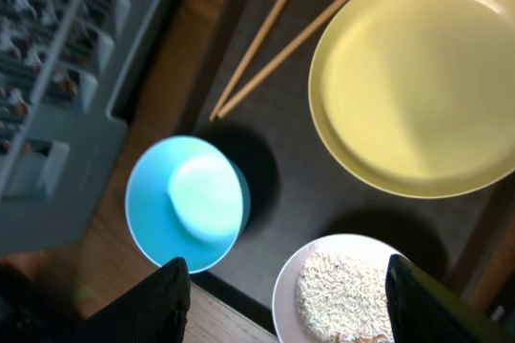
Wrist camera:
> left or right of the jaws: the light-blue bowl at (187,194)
Easy: left.
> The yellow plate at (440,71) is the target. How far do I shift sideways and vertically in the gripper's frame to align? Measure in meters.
Shift 0.133 m to the right and 0.039 m up.
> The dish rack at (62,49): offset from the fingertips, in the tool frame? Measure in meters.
The hand-frame displacement from the fingertips to the dish rack at (62,49) is 0.186 m to the left, 0.057 m up and 0.204 m forward.
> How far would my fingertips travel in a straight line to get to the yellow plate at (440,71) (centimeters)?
It's 24.3 cm.
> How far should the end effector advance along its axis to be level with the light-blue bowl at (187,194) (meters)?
0.208 m forward.
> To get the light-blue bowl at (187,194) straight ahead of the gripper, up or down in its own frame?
It's down.
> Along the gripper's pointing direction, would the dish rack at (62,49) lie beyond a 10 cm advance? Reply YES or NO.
YES
